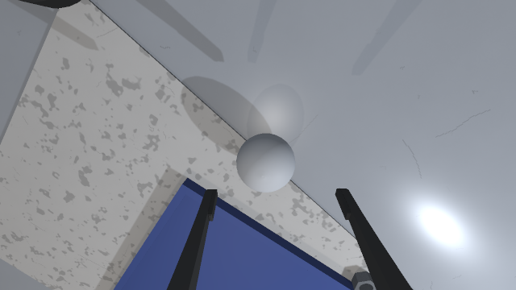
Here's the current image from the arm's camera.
approach-axis distance from the fingertips to the ball:
1 inch
closer_to_gripper the nut vs the spot at (28, 167):
the nut
the spot at (393, 228) fingertip range:
6 inches
the spot at (121, 130) side-to-side offset relative to the gripper:
left: 5 inches
the spot at (121, 130) along-axis offset from fingertips:
3 inches
